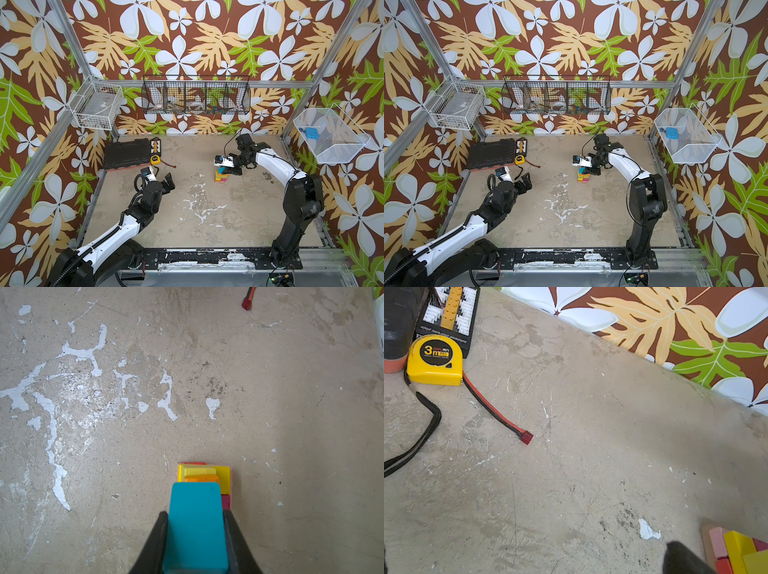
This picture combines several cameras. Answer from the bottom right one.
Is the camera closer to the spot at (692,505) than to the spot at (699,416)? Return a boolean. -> true
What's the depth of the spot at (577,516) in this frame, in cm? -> Depth: 30.9 cm.
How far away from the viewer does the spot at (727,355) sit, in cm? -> About 62.6 cm.
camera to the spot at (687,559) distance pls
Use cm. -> The depth is 9.5 cm.
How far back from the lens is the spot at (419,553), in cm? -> That's 21.1 cm.
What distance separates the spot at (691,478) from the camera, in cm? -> 44.6 cm from the camera.
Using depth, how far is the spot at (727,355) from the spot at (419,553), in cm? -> Estimated: 63.8 cm.
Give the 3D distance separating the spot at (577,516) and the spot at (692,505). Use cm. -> Straight line: 18.2 cm.
